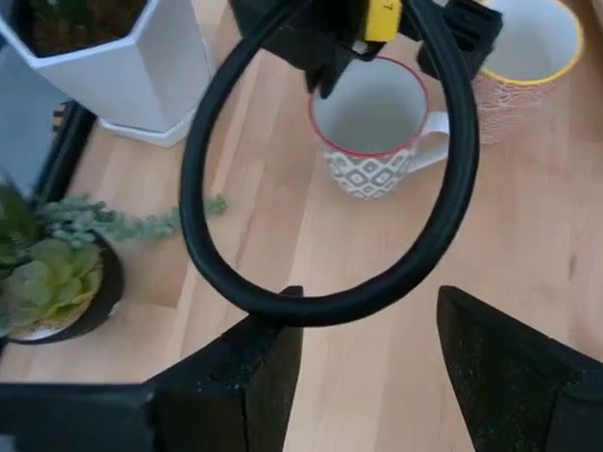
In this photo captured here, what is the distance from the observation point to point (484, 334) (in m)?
0.076

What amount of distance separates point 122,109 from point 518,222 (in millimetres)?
360

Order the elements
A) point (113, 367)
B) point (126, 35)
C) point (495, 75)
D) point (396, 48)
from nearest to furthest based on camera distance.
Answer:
point (495, 75) < point (126, 35) < point (113, 367) < point (396, 48)

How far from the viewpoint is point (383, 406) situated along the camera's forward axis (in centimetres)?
31.1

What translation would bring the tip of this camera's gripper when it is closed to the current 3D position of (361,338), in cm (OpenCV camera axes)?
(3.1, 7.2, 22.3)

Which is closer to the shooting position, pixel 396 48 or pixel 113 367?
pixel 113 367

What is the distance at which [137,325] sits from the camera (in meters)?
0.361

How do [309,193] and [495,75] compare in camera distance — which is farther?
[309,193]

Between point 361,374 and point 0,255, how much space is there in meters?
0.276

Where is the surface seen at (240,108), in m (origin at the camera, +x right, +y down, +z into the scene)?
(-0.062, -0.121, 0.426)

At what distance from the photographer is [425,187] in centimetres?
36.8

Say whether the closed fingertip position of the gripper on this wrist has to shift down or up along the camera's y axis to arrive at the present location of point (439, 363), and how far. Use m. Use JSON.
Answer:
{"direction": "down", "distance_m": 0.090}

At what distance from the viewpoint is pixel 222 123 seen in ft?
1.386

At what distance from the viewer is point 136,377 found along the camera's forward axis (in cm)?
34.6

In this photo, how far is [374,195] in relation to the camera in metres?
0.350

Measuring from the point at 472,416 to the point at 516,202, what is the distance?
31.8 cm

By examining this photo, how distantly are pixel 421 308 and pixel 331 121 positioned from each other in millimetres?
169

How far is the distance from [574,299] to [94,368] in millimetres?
404

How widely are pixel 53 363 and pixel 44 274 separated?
10.7cm

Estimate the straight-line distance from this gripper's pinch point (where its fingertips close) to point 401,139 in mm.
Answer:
225

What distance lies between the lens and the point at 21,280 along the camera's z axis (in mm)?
296

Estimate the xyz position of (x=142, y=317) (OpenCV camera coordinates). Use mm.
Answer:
(-137, 79, 363)

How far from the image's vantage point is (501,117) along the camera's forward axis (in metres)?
0.324

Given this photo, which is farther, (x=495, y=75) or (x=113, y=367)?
(x=113, y=367)

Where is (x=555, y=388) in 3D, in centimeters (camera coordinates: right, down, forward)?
(3.7, 2.3, 5.5)

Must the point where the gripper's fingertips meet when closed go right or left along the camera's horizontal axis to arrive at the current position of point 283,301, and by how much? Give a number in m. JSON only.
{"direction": "left", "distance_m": 0.022}

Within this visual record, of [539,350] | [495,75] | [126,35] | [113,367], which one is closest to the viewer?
[539,350]
